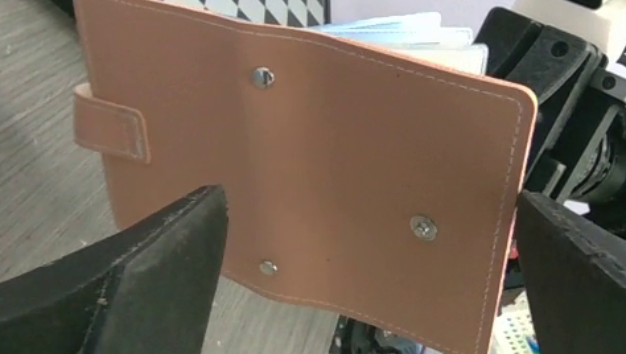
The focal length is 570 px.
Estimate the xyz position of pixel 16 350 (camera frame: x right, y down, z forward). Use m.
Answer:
(-0.033, 0.019, 0.069)

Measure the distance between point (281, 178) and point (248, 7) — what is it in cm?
34.9

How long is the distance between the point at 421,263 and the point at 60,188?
0.208m

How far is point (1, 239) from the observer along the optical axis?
0.884 ft

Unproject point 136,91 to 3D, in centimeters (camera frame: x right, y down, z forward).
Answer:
(-5.4, -2.7, 18.1)

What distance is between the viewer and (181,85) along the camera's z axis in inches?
6.81

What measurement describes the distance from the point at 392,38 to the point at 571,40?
91 millimetres

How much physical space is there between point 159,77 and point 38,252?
0.149 metres

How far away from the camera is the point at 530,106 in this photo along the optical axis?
13.0 centimetres

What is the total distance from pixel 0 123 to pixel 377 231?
0.204 metres

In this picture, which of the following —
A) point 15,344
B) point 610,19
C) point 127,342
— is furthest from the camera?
point 610,19

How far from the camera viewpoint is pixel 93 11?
0.173 meters

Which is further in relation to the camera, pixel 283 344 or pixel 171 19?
pixel 283 344

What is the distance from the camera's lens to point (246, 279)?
0.200 m

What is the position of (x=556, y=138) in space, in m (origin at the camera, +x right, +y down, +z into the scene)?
(0.109, -0.017, 0.243)

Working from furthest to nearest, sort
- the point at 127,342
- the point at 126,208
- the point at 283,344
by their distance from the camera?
the point at 283,344 → the point at 126,208 → the point at 127,342

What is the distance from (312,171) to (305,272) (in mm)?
39

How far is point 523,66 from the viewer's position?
23.2cm

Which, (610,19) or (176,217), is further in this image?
(610,19)

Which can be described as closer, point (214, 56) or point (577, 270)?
point (577, 270)

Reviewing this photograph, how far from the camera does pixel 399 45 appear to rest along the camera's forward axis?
0.187m

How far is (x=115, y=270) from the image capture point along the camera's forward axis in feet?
0.312

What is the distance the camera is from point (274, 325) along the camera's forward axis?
1.402 ft
